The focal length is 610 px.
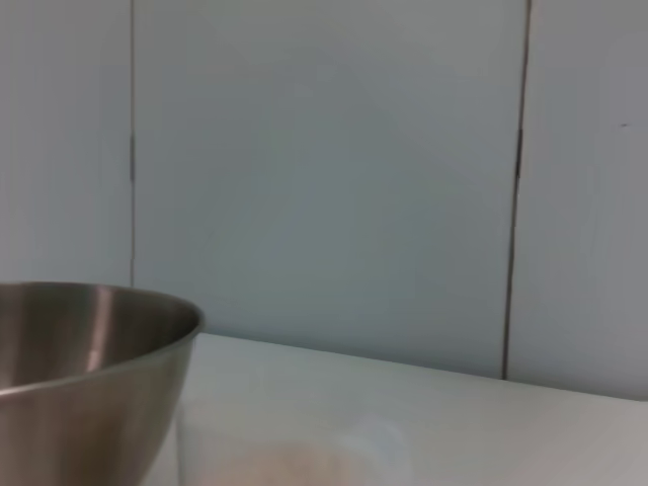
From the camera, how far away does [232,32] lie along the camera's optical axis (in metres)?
0.61

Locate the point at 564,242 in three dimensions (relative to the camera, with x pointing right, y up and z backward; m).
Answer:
(0.189, 0.002, -0.500)

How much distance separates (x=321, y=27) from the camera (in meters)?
0.57

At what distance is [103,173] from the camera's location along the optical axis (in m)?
0.69

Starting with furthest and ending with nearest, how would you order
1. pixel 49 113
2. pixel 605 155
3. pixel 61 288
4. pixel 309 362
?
pixel 49 113 → pixel 309 362 → pixel 605 155 → pixel 61 288

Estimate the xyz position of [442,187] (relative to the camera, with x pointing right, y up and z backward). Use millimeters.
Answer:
(98, 50, -537)

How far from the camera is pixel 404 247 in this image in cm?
55.7

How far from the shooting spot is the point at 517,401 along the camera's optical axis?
18.74 inches

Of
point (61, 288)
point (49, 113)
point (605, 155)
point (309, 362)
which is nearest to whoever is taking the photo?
point (61, 288)

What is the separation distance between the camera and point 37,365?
14.44 inches

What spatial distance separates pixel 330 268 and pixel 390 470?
26.4 cm

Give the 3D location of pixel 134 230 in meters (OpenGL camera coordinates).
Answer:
(-0.219, 0.016, -0.685)

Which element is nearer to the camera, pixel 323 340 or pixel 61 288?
pixel 61 288

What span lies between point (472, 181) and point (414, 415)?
206 millimetres

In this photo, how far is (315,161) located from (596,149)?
9.66 inches

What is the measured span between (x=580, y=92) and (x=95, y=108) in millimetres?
501

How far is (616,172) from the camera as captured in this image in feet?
1.57

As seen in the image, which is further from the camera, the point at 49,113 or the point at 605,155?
the point at 49,113

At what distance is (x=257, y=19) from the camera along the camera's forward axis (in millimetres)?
598

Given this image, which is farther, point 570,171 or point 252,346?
point 252,346

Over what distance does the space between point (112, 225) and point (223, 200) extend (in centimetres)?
15.0

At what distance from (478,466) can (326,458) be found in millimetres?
89

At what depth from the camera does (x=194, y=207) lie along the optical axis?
65.0 centimetres
